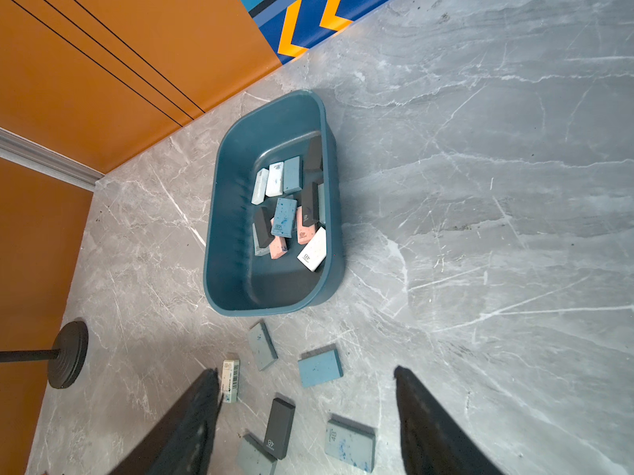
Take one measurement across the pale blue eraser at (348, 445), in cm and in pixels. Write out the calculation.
Physical size ≈ 4.4 cm
Opposite edges: (326, 437), (374, 454)
Size in pixels = √((374 - 326)² + (454 - 437)²) = 51 px
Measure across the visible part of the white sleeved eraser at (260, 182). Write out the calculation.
Physical size ≈ 4.9 cm
Opposite edges: (256, 204), (264, 168)
Size in pixels = √((264 - 256)² + (204 - 168)²) = 37 px
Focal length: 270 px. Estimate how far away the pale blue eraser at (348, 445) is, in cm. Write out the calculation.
Distance from the camera = focal length × physical size / size in pixels = 270 × 4.4 / 51 = 23.3 cm
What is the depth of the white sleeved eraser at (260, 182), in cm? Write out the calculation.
Distance from the camera = focal length × physical size / size in pixels = 270 × 4.9 / 37 = 35.8 cm
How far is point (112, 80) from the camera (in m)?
0.499
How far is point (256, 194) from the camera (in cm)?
37.8
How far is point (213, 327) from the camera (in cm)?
36.9
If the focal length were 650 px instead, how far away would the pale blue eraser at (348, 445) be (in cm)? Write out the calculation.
Distance from the camera = focal length × physical size / size in pixels = 650 × 4.4 / 51 = 56.1 cm
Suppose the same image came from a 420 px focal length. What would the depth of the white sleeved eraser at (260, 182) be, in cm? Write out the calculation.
Distance from the camera = focal length × physical size / size in pixels = 420 × 4.9 / 37 = 55.6 cm
